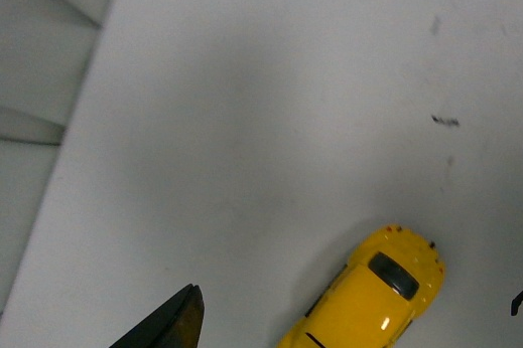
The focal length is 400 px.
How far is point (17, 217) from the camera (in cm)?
26.3
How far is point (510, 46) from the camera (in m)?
0.205
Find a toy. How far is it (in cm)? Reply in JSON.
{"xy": [362, 319], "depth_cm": 18.0}
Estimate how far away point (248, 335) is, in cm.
24.2
